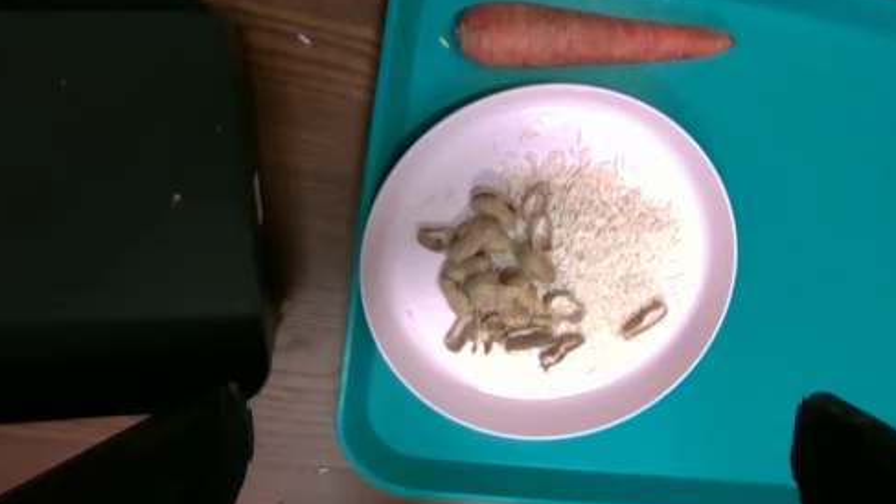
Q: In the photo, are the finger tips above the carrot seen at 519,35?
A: no
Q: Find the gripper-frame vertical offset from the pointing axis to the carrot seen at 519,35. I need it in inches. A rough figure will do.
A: up: 1 inch
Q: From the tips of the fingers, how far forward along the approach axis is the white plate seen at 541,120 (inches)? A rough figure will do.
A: approx. 8 inches
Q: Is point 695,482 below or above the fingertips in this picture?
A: below
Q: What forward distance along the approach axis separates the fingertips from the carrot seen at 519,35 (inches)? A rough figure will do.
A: approx. 7 inches
